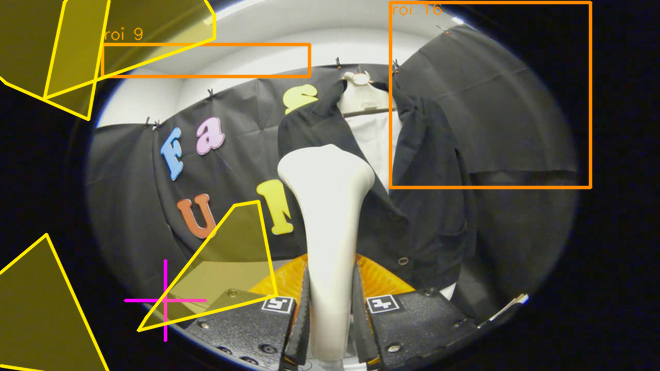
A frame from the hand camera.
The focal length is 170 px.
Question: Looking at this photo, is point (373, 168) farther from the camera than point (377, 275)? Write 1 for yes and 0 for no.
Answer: 1

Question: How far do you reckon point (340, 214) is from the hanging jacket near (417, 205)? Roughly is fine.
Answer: 23 cm

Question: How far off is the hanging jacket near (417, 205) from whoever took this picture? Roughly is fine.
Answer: 29 cm

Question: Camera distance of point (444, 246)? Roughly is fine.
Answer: 29 cm

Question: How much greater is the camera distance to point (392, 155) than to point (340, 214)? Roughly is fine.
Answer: 18 cm

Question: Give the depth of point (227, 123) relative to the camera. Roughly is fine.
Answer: 71 cm

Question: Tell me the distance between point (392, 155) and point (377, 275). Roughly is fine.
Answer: 26 cm

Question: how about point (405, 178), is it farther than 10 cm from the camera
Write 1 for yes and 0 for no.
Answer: 1

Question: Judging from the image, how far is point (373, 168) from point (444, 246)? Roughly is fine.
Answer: 26 cm

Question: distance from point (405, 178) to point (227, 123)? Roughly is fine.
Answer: 93 cm

